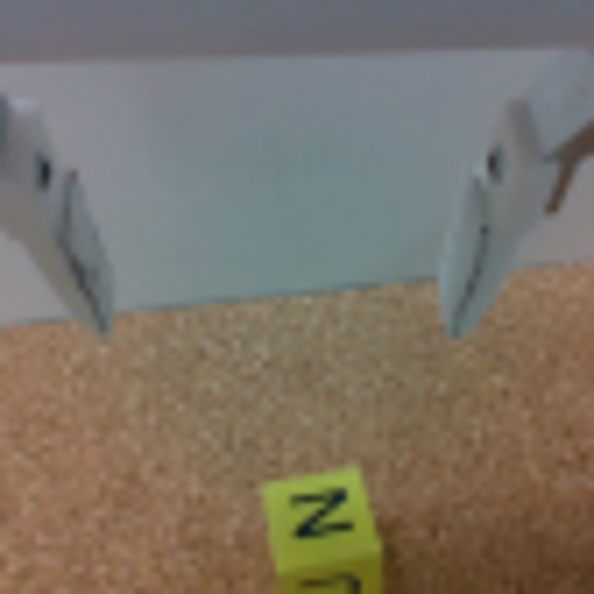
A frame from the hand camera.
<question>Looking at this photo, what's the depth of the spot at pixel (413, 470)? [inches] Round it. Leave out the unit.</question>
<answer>12</answer>
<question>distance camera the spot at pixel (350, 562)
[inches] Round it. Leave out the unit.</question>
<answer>10</answer>
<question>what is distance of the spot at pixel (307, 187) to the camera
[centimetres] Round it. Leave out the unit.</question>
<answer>37</answer>
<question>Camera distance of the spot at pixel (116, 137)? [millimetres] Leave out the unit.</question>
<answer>342</answer>
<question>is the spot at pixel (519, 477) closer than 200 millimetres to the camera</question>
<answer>No.</answer>
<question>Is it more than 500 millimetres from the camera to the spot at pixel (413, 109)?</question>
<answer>No.</answer>
